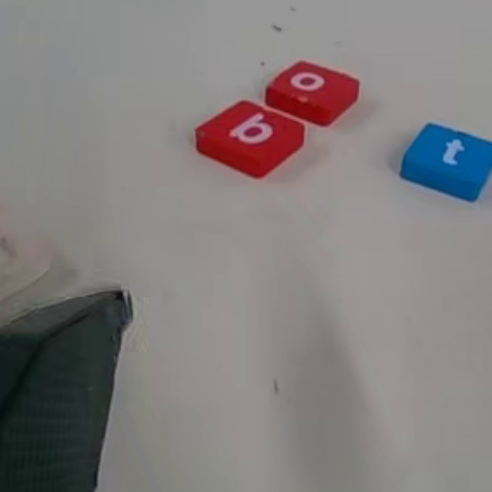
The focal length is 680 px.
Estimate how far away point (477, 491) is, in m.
0.173
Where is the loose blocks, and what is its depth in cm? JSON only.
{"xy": [308, 94], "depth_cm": 29.6}
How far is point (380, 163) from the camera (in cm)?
28.5
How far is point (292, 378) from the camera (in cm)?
19.7
